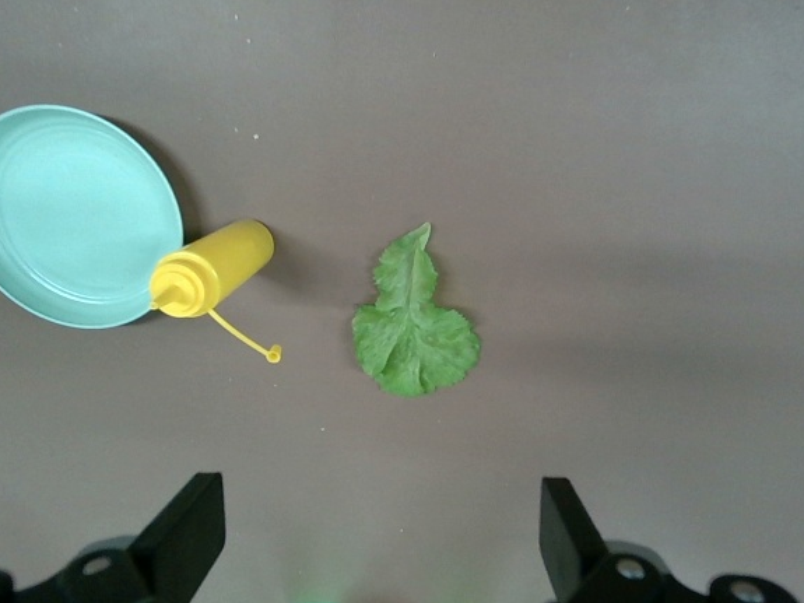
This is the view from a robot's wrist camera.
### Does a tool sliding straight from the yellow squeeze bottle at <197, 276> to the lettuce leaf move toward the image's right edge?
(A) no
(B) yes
(B)

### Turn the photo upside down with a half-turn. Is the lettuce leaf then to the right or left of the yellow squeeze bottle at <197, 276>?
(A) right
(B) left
(B)

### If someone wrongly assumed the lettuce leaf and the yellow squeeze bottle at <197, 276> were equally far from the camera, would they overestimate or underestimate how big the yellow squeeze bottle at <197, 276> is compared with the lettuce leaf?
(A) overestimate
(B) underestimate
(A)

